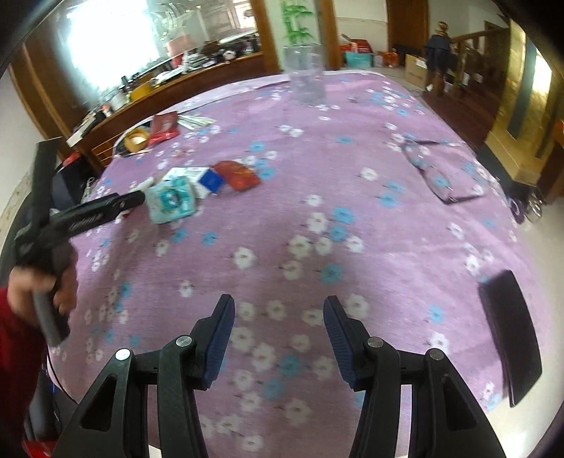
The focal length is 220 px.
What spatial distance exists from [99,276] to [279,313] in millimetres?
313

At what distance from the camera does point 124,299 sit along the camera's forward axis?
0.794ft

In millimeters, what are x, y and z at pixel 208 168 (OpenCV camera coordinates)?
(-103, -110, 295)

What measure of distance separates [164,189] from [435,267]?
1.181ft

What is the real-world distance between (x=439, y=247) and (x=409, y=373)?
0.202 meters

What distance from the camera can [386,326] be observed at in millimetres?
175

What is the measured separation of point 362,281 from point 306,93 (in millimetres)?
422

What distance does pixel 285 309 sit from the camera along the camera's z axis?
0.672 feet

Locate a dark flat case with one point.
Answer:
(511, 335)

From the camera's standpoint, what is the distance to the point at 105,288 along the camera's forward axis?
258mm

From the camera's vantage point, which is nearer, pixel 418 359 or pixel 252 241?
pixel 418 359

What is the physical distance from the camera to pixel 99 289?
26.0 cm

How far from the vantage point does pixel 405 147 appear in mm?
291

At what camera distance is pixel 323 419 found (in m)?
0.138

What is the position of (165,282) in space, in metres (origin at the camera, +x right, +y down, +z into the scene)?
(-0.144, 0.050, 0.245)

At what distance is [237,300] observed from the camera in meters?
0.218

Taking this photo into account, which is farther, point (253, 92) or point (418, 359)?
point (253, 92)

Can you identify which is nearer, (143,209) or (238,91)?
(143,209)
